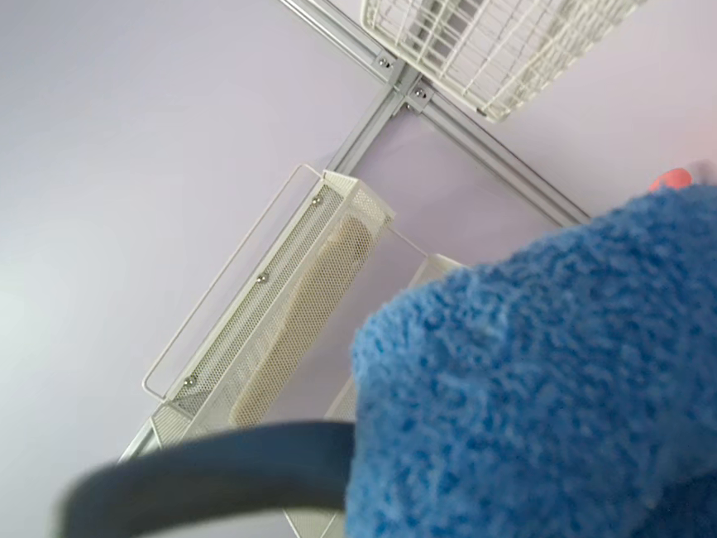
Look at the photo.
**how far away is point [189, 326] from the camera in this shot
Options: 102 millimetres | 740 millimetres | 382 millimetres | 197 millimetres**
740 millimetres

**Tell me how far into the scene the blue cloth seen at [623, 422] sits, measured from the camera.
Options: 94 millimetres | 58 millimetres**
58 millimetres

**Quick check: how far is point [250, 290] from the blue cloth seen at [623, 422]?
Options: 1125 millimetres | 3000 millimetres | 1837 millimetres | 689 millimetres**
689 millimetres

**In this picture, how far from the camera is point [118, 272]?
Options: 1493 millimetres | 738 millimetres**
738 millimetres

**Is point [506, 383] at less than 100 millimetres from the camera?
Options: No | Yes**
Yes

